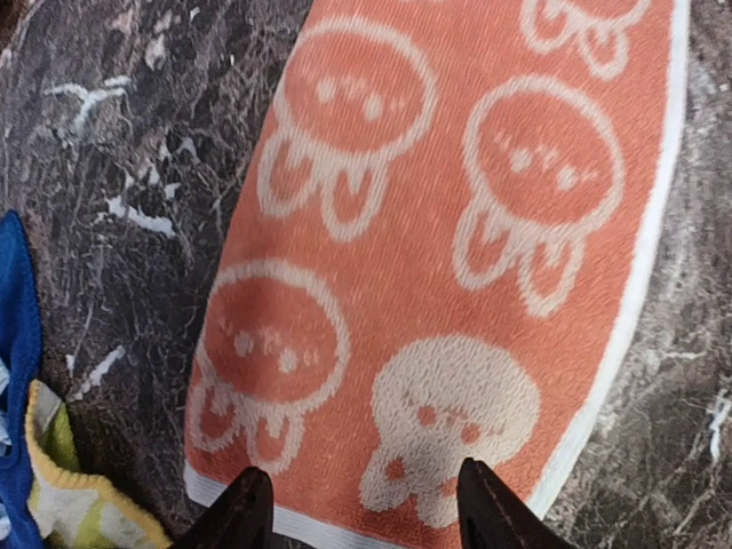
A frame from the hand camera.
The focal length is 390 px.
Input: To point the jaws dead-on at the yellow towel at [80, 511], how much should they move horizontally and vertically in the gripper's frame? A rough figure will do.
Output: Go 0.14 m left and 0.08 m down.
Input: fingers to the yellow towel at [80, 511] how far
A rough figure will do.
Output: Around 0.16 m to the yellow towel at [80, 511].
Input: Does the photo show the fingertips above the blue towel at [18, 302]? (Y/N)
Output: N.
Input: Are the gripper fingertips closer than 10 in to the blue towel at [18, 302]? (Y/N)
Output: Y.
